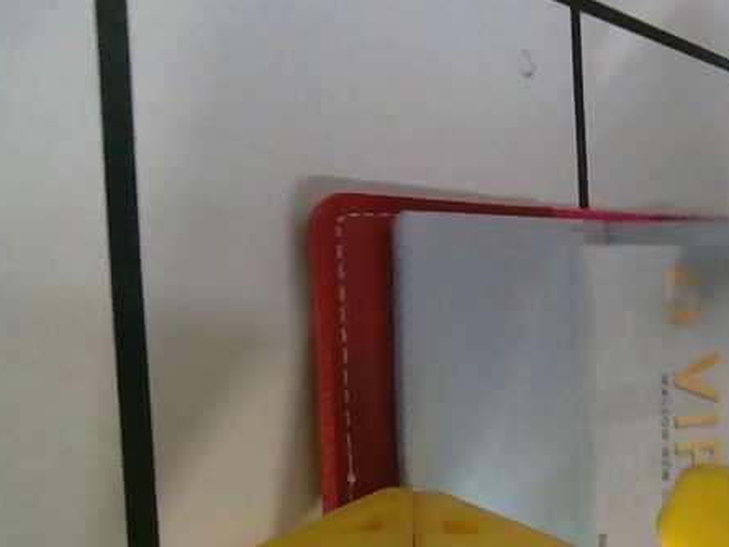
the surface at 692,479 depth: 101 mm
the surface at 687,277 distance to camera: 126 mm
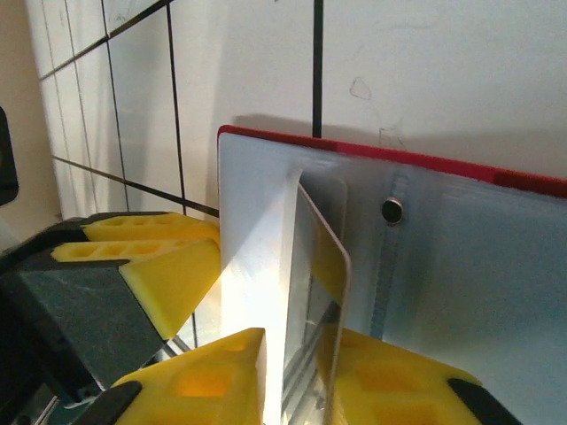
the surface at 370,39 depth: 90 mm
the surface at 469,130 distance to camera: 76 mm
